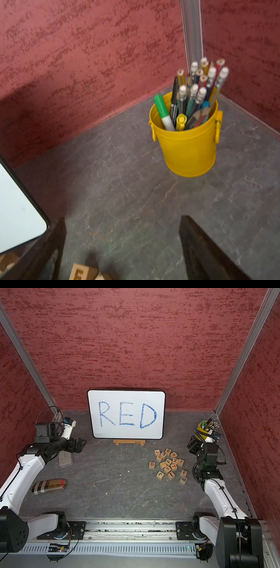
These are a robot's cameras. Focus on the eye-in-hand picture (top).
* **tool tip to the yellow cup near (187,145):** 167 millimeters
